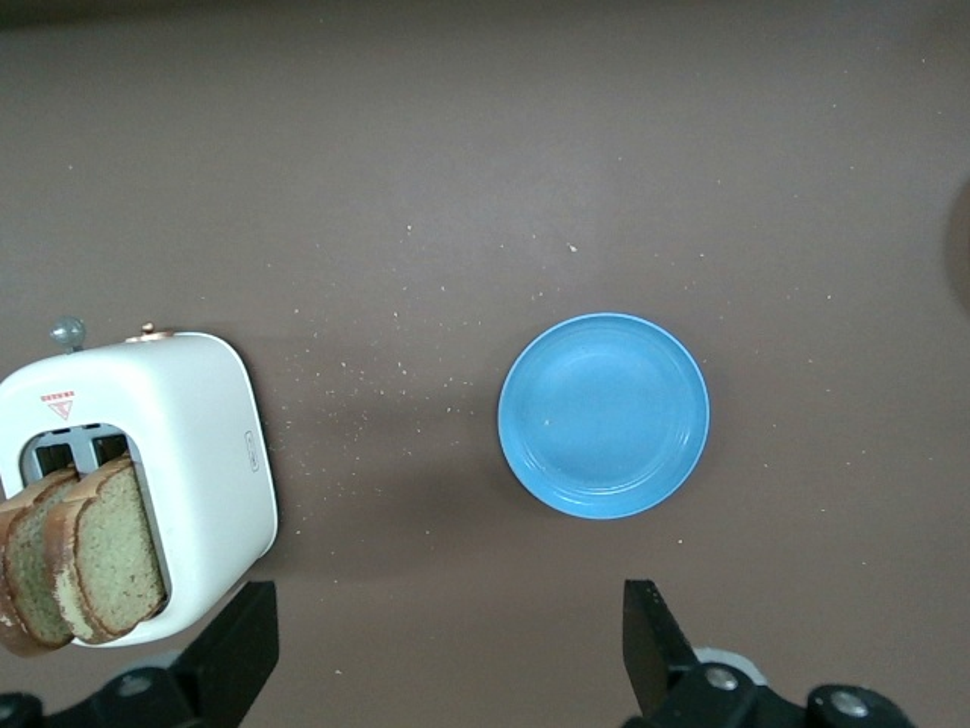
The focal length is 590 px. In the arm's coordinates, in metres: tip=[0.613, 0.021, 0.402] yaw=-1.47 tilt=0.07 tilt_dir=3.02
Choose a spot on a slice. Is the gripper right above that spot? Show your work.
Slice: pixel (102, 561)
Where the gripper would land: (486, 368)
Error right in the image ≈ -0.244 m
Error up in the image ≈ -0.089 m
Image right, in the arm's axes = (cos(yaw), sin(yaw)) = (cos(-1.47), sin(-1.47)) = (0.101, -0.995)
Image up, in the arm's axes = (-sin(yaw), cos(yaw)) = (0.995, 0.101)
Move = error right * image right + error up * image up = -0.244 * (0.101, -0.995) + (-0.089) * (0.995, 0.101) = (-0.113, 0.234) m
Goal = tip + move = (0.613, 0.021) + (-0.113, 0.234) = (0.500, 0.255) m
Length of the move = sqrt((-0.113)^2 + 0.234^2) = 0.260 m
Lined up (within 0.02 m)? 0.260 >= 0.02, so no
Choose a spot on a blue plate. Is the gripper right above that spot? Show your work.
Blue plate: pixel (603, 408)
Where the gripper would land: (486, 368)
Error right in the image ≈ 0.112 m
Error up in the image ≈ -0.041 m
Image right, in the arm's axes = (cos(yaw), sin(yaw)) = (cos(-1.47), sin(-1.47)) = (0.101, -0.995)
Image up, in the arm's axes = (-sin(yaw), cos(yaw)) = (0.995, 0.101)
Move = error right * image right + error up * image up = 0.112 * (0.101, -0.995) + (-0.041) * (0.995, 0.101) = (-0.029, -0.116) m
Goal = tip + move = (0.613, 0.021) + (-0.029, -0.116) = (0.584, -0.095) m
Length of the move = sqrt((-0.029)^2 + (-0.116)^2) = 0.120 m
Lined up (within 0.02 m)? 0.120 >= 0.02, so no
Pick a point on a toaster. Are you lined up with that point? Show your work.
Toaster: pixel (167, 398)
Where the gripper would land: (486, 368)
Error right in the image ≈ -0.229 m
Error up in the image ≈ 0.004 m
Image right, in the arm's axes = (cos(yaw), sin(yaw)) = (cos(-1.47), sin(-1.47)) = (0.101, -0.995)
Image up, in the arm's axes = (-sin(yaw), cos(yaw)) = (0.995, 0.101)
Move = error right * image right + error up * image up = -0.229 * (0.101, -0.995) + 0.004 * (0.995, 0.101) = (-0.019, 0.228) m
Goal = tip + move = (0.613, 0.021) + (-0.019, 0.228) = (0.594, 0.249) m
Length of the move = sqrt((-0.019)^2 + 0.228^2) = 0.229 m
Lined up (within 0.02 m)? 0.229 >= 0.02, so no
